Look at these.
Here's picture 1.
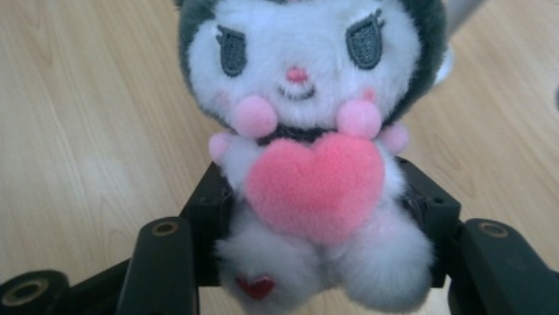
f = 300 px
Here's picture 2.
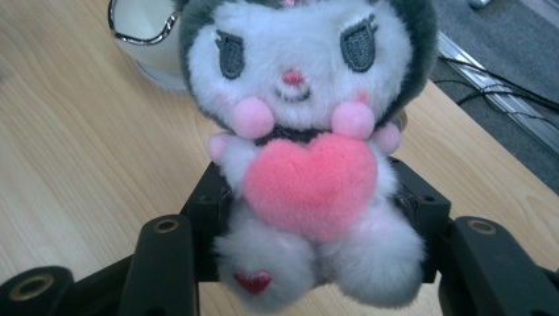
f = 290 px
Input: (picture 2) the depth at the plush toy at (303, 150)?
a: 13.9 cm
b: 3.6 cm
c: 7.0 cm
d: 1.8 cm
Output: c
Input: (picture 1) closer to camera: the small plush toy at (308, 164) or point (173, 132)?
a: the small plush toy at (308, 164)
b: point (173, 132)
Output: a
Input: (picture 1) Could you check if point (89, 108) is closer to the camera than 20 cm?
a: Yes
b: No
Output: b
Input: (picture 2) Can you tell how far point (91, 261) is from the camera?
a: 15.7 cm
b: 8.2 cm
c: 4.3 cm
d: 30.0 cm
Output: d
